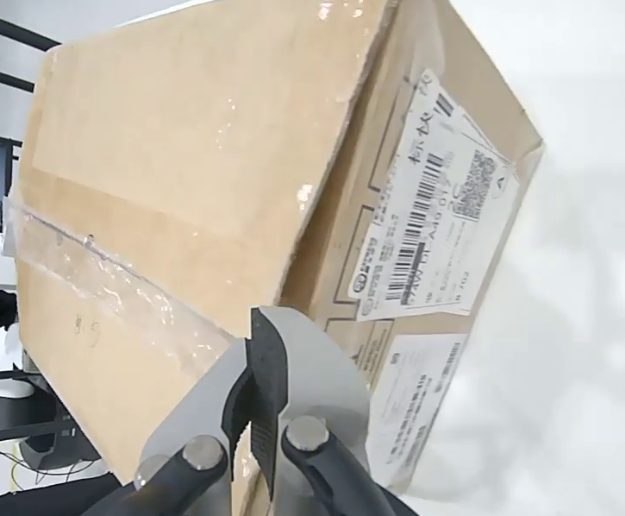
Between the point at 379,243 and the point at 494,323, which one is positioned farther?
the point at 494,323

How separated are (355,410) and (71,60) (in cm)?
29.5

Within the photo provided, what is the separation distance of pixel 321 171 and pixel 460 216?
0.312 ft

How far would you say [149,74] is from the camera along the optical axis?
0.20m

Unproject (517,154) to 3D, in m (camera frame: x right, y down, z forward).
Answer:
(0.103, -0.051, 0.228)

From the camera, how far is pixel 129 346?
0.20 metres

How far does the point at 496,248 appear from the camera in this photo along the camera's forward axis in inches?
9.88

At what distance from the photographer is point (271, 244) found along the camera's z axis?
0.14 m

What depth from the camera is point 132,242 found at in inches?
7.81

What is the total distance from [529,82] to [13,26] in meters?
0.84

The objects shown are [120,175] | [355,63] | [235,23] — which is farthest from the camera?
[120,175]

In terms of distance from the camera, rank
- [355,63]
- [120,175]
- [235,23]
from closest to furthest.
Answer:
[355,63]
[235,23]
[120,175]

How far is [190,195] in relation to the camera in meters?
0.17

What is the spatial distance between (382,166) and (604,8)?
0.626 feet

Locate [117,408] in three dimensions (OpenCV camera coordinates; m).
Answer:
(-0.110, 0.086, 0.215)

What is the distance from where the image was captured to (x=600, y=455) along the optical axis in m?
0.21

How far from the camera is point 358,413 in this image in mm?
86

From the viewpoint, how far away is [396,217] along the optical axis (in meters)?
0.16

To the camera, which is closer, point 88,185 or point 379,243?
point 379,243

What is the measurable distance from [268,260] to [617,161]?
19.7 cm

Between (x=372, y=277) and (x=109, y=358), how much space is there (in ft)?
0.52

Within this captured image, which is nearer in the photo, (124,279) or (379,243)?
(379,243)

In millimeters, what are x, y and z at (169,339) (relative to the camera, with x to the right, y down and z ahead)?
(-66, 39, 181)
